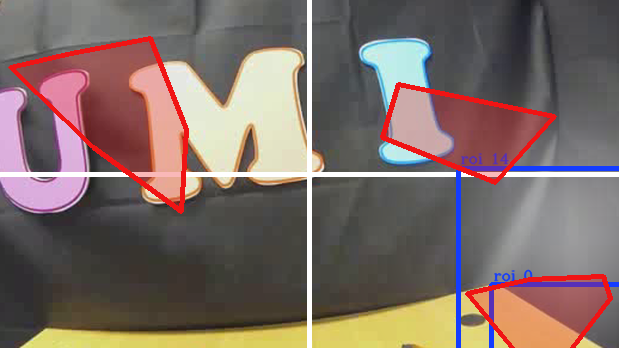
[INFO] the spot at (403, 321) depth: 0.622 meters
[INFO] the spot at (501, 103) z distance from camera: 0.704 meters
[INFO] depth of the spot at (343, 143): 0.654 meters
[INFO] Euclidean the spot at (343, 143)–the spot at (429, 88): 0.213 meters
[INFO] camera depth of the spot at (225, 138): 0.622 meters
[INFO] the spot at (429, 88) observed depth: 0.684 meters
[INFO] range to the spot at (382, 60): 0.669 meters
